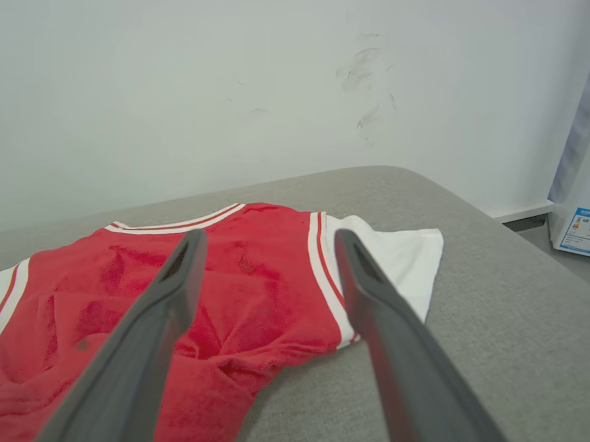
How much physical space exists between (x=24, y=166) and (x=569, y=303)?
28.74 inches

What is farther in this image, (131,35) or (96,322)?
(131,35)

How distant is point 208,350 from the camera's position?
19.7 cm

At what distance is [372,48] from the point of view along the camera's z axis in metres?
0.572

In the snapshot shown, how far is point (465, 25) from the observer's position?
596 mm

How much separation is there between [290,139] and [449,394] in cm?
57.9

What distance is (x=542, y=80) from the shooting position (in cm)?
69.5

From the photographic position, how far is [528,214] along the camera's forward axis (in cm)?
87.8

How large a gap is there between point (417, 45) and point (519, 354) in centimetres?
55.3

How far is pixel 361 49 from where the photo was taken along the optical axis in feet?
1.861

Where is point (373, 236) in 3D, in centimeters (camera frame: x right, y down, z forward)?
(7.4, 1.5, 31.4)

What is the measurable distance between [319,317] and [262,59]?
1.524 ft

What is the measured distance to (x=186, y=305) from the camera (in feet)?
0.266

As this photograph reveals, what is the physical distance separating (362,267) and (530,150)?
88.5 cm

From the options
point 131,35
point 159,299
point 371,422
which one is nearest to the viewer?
point 159,299

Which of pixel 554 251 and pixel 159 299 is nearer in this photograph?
pixel 159 299

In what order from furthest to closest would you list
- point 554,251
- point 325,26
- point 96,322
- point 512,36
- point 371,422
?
point 554,251
point 512,36
point 325,26
point 96,322
point 371,422

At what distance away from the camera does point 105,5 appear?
0.438 m

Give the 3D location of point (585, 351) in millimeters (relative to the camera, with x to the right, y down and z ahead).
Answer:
(191, 86, 219)

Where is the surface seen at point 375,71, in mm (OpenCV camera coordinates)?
(144, -272, 592)

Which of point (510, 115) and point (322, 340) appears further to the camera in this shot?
point (510, 115)

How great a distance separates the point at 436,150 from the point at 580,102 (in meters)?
0.363

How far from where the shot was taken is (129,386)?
58 millimetres
